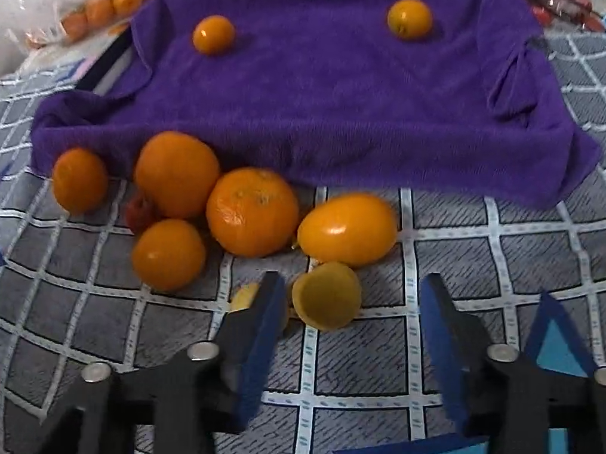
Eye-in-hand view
Question: Is the small orange fruit @ [253, 206] narrow enough to fit between the fingers when they open to 7cm? True or false?
Answer: True.

Question: depth check: moving the small orange fruit @ [253, 206] to the purple towel @ [316, 96], does it go closer to the camera or farther from it?
Answer: Farther.

Question: relative to the purple towel @ [316, 96], is the small orange fruit @ [253, 206] down or up in the photo
Answer: Down.

